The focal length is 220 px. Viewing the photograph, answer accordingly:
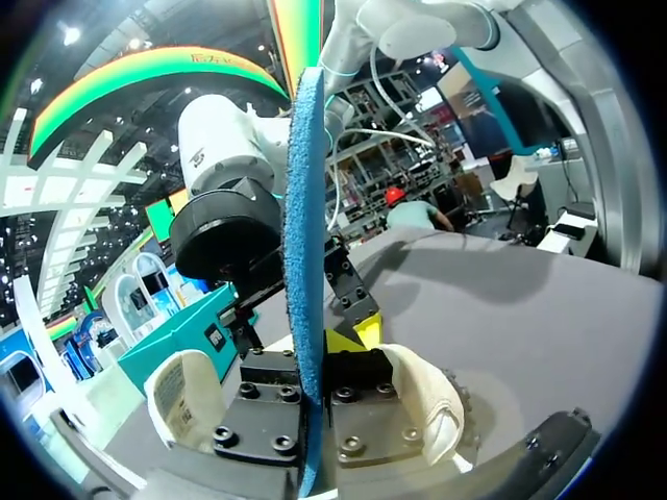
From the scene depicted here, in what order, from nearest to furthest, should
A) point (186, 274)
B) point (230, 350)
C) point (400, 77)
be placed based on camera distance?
point (186, 274) < point (230, 350) < point (400, 77)

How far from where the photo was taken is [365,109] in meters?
2.073

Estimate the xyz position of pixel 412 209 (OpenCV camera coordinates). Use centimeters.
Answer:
(74.0, -33.6, 177.1)

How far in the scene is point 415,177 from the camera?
2.335 m

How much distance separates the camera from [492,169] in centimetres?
287.4

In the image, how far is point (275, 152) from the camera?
0.260m

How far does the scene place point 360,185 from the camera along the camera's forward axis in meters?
2.269

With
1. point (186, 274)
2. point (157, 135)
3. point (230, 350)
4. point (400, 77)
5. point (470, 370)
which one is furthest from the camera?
point (157, 135)

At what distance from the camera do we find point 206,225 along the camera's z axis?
11.3cm

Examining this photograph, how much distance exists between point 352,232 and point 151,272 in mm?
5783

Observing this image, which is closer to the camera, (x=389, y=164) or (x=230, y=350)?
(x=230, y=350)

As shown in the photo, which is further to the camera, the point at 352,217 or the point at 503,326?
the point at 352,217

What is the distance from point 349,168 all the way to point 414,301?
216.0 centimetres

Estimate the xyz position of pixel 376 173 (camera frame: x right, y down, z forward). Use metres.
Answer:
(0.565, -0.838, 2.302)

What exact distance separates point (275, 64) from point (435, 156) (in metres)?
4.467

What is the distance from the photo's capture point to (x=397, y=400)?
0.198 ft

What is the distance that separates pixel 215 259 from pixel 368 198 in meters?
2.318

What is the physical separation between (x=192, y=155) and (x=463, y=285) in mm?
395

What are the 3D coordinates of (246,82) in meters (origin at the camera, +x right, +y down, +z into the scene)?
(-1.914, -4.024, 3.959)

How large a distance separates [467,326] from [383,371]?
207 millimetres

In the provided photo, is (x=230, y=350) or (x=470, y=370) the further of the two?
(x=230, y=350)

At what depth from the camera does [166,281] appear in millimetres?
5172

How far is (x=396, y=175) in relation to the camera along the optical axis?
2.315 m
